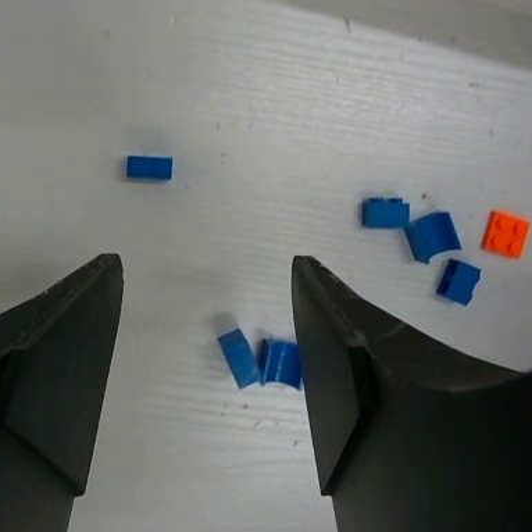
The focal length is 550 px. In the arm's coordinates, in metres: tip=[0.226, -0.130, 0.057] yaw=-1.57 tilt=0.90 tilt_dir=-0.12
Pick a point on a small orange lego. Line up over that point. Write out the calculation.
Small orange lego: at (507, 231)
Where the gripper would land: (198, 251)
Offset right in the picture ~ 0.124 m
Offset up in the picture ~ 0.005 m
Picture right, in the arm's axes = (cos(yaw), sin(yaw)) = (cos(-1.57), sin(-1.57)) = (0.001, -1.000)
Picture up, in the arm's axes = (-sin(yaw), cos(yaw)) = (1.000, 0.001)
Move = offset right * picture right + offset up * picture up = 0.124 * (0.001, -1.000) + 0.005 * (1.000, 0.001) = (0.005, -0.124) m
New position = tip + move = (0.226, -0.130) + (0.005, -0.124) = (0.231, -0.254) m
Distance to move = sqrt(0.005**2 + (-0.124)**2) = 0.124 m
Lined up before the move (within 0.02 m)? 0.124 >= 0.02, so no
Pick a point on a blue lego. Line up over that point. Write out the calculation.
Blue lego: at (431, 235)
Where the gripper would land: (198, 251)
Offset right in the picture ~ 0.089 m
Offset up in the picture ~ 0.005 m
Picture right, in the arm's axes = (cos(yaw), sin(yaw)) = (cos(-1.57), sin(-1.57)) = (0.001, -1.000)
Picture up, in the arm's axes = (-sin(yaw), cos(yaw)) = (1.000, 0.001)
Move = offset right * picture right + offset up * picture up = 0.089 * (0.001, -1.000) + 0.005 * (1.000, 0.001) = (0.005, -0.089) m
New position = tip + move = (0.226, -0.130) + (0.005, -0.089) = (0.231, -0.219) m
Distance to move = sqrt(0.005**2 + (-0.089)**2) = 0.089 m
Lined up before the move (within 0.02 m)? 0.089 >= 0.02, so no
